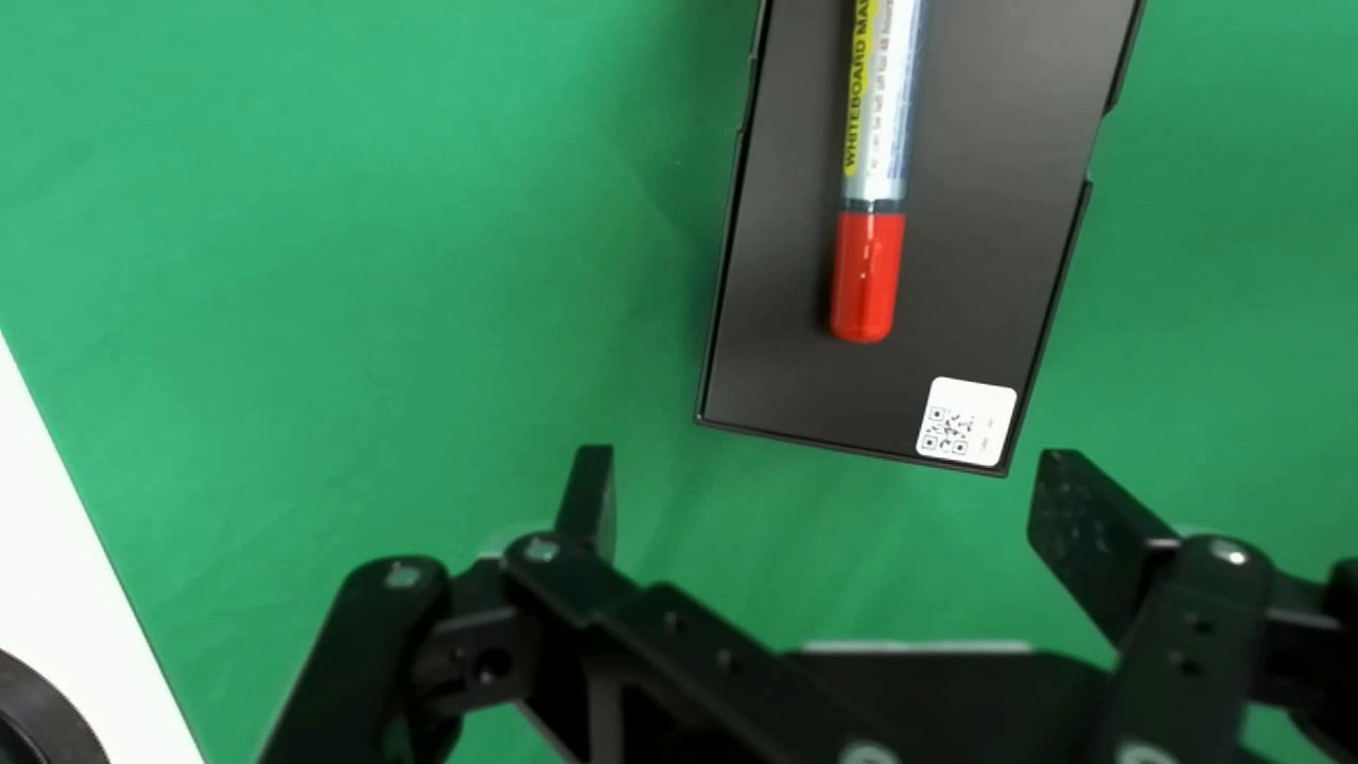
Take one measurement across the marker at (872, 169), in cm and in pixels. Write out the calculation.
Actual size ≈ 1.7 cm
Endpoints: (843, 167), (907, 173)
Apparent size = √((907 - 843)² + (173 - 167)²) = 64 px
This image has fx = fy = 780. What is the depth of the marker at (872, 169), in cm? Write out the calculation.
Distance from the camera = focal length · actual size / apparent size = 780 · 1.7 / 64 = 20.7 cm
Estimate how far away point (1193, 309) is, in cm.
29.4
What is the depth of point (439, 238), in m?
0.320
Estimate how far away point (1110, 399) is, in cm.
30.7
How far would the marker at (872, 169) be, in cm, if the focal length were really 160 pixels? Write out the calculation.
Distance from the camera = focal length · actual size / apparent size = 160 · 1.7 / 64 = 4.2 cm
